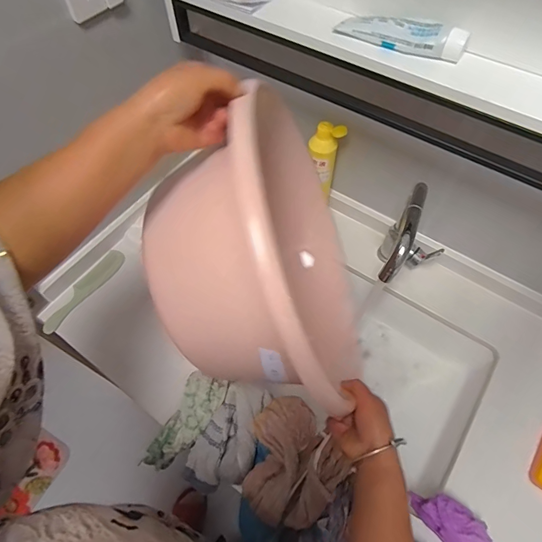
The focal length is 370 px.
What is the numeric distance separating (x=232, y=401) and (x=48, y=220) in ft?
1.27

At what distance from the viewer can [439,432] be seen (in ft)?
2.27

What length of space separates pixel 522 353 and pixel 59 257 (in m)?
0.81

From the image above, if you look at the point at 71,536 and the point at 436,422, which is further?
the point at 436,422

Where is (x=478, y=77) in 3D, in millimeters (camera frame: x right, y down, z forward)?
(257, -239, 458)

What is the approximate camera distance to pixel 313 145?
691 mm

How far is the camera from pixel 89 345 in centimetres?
78.8

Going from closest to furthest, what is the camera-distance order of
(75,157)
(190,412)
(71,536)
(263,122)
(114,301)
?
(71,536)
(75,157)
(263,122)
(190,412)
(114,301)

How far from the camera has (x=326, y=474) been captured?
49.5 centimetres

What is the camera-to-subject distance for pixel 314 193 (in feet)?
2.11

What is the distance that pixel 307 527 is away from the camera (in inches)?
18.58

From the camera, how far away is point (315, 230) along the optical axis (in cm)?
69.4

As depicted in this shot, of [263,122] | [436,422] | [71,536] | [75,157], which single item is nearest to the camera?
[71,536]

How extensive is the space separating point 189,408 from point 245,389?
93 millimetres

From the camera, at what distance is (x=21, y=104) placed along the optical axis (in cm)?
63.1

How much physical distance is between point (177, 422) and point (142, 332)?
32.2cm

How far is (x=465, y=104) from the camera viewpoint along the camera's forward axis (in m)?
0.46

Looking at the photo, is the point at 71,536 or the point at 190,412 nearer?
the point at 71,536

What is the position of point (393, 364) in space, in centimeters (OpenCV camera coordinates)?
(26.2, 20.0, 79.2)

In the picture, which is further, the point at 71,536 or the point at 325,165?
the point at 325,165

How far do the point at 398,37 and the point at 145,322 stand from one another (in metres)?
0.73

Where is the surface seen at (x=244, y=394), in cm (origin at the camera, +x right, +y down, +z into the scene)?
(-4.3, 19.7, 59.3)

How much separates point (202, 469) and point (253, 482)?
0.09 meters
